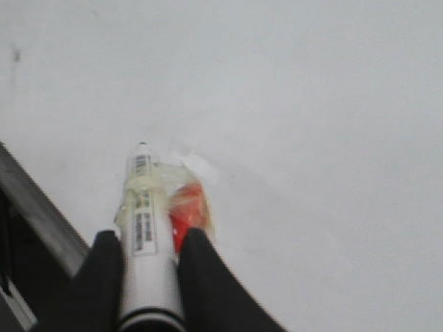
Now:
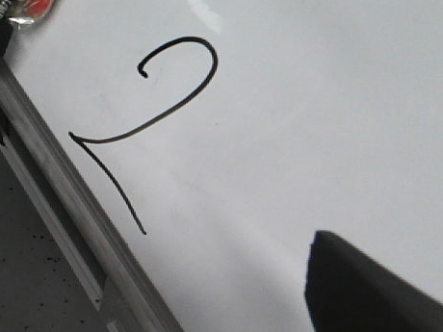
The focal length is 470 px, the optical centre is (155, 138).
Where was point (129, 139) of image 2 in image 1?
hidden
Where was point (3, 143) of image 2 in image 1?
[9, 293]
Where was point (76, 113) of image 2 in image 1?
[92, 197]
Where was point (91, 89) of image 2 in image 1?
[106, 171]
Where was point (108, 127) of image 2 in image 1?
hidden
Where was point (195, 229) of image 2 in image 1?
hidden
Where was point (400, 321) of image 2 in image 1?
on the gripper
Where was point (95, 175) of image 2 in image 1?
hidden
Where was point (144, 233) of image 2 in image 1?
hidden
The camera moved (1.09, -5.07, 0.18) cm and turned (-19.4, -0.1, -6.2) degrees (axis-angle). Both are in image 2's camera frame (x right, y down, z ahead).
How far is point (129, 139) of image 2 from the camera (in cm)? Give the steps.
Match in image 1: hidden, so can't triangulate
Depth by eye ≈ 26.1 cm
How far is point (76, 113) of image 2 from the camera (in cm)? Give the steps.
Match in image 1: (92, 197)
Lens distortion: small
With the camera's turn undone = (92, 197) rotated by (19.4, 0.1, 6.2) degrees = (94, 29)
Parallax in y = 29 − 113 = -84 px
Pixels from centre = 29 − 138 = -109 px
Depth = (focal length × move down − pixels from centre × move ahead) / parallax = (470 × (-5.07) − (-109) × 0.18) / (-84) = (-2382.9 − (-19.62)) / (-84) = -2363.28 / (-84) = 28.1 cm
